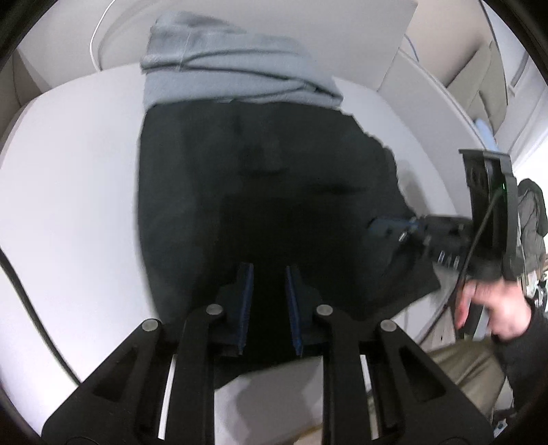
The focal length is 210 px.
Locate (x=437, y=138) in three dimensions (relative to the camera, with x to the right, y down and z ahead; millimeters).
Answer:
(470, -236, 421)

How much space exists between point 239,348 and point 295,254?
9.4cm

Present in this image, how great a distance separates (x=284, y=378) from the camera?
135mm

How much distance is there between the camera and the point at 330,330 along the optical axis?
2.58 inches

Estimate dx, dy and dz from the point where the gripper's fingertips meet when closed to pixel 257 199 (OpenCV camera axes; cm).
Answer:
(-1.1, -5.2, 3.1)

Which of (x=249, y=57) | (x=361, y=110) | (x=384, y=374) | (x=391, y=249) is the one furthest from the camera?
(x=361, y=110)

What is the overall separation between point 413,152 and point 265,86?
0.377 meters

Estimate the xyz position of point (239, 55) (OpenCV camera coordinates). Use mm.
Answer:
(-52, -268, 258)

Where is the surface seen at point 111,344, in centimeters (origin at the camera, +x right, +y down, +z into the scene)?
(-12.6, 9.7, 10.6)

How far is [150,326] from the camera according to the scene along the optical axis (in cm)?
6.4

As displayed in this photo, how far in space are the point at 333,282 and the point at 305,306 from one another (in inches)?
2.93

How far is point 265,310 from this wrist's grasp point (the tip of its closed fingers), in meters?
0.028

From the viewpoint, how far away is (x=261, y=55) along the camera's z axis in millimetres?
272

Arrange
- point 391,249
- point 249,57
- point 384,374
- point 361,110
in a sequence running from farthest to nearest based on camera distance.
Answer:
point 361,110, point 249,57, point 391,249, point 384,374

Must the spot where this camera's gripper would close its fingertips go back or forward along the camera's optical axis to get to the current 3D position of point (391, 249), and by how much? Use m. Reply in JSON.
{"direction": "forward", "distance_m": 0.056}

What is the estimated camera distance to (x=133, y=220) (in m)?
0.160

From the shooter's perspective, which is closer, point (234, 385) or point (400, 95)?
point (234, 385)

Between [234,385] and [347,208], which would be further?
[347,208]

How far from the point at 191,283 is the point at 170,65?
30.5cm

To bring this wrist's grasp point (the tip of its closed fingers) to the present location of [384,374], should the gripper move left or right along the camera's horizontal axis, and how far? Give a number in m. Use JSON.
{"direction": "right", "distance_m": 0.037}

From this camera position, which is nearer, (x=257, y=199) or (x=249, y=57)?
(x=257, y=199)

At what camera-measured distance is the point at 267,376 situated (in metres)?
0.133

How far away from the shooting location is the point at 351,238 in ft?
0.573

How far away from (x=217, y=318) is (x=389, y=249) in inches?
7.15

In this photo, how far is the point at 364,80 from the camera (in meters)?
0.511

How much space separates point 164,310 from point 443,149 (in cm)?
67.8

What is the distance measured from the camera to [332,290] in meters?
0.148
